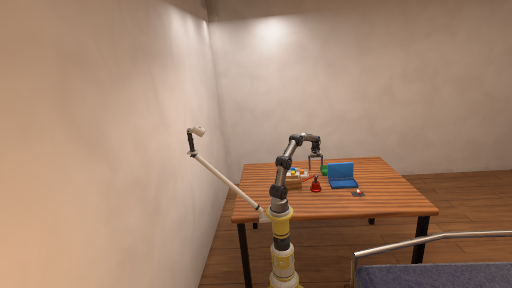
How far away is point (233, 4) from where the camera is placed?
303.5cm

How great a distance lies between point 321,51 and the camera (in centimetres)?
315.7

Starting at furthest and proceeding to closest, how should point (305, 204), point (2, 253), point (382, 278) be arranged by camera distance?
point (305, 204)
point (382, 278)
point (2, 253)

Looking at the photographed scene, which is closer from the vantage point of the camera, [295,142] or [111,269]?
[111,269]

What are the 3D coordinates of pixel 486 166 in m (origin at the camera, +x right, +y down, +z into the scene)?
(3.325, 0.325, 3.542)

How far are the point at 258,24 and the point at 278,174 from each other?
91.14 inches

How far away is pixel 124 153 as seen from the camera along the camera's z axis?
1223 mm

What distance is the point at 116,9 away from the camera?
1234 mm

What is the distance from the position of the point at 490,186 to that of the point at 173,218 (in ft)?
12.779

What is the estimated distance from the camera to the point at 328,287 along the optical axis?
2.015 meters

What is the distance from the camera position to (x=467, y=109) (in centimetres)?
329.5

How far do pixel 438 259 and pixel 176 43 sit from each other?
292.9 centimetres

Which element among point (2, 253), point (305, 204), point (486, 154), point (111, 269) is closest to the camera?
point (2, 253)

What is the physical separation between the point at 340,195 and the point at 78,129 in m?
1.682

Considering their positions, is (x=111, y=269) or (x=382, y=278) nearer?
(x=111, y=269)

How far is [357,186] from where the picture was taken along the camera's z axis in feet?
6.391

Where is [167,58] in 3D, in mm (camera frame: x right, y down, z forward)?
(-652, -630, 1808)

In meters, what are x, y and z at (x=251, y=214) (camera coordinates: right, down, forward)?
(-0.032, 0.501, 1.744)

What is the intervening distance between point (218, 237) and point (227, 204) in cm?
64.8

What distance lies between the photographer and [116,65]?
1.205 m

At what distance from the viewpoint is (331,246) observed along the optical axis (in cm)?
243.7

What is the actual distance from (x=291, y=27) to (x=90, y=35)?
254.8cm

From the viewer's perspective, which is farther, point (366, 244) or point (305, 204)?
point (366, 244)
